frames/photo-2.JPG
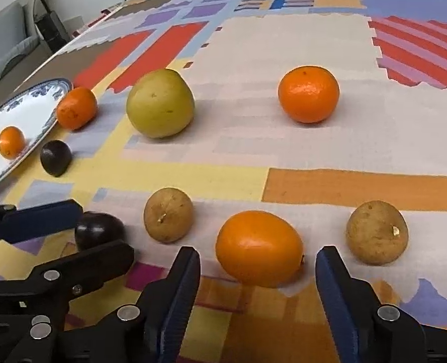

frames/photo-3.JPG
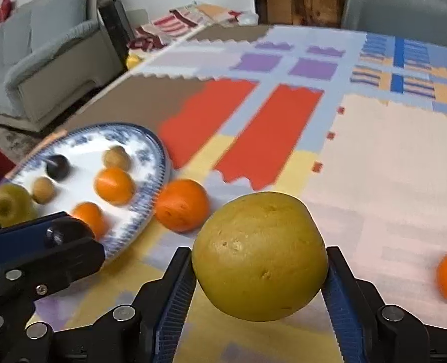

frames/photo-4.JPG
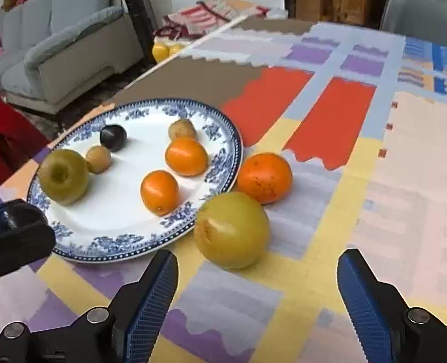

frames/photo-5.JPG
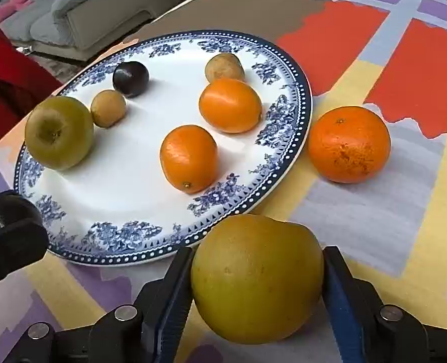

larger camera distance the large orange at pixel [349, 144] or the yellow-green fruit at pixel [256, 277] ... large orange
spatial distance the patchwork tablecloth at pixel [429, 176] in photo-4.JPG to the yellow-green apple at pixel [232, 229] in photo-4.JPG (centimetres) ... 18.5
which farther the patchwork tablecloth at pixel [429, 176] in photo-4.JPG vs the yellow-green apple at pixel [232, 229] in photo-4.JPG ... patchwork tablecloth
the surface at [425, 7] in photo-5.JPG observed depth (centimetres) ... 26.4
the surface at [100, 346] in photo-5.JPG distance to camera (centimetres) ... 6.5
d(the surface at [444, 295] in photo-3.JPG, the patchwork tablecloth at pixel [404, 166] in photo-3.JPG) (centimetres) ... 12.9
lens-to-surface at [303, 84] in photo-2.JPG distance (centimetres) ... 17.8
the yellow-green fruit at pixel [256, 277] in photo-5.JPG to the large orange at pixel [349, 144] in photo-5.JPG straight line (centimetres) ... 7.5
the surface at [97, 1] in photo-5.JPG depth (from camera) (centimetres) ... 141.6
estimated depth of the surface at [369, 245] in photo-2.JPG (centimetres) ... 11.4
